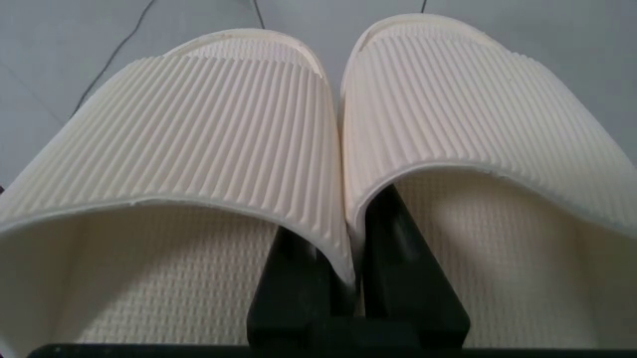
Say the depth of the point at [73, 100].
Roughly 107.3 cm from the viewpoint.

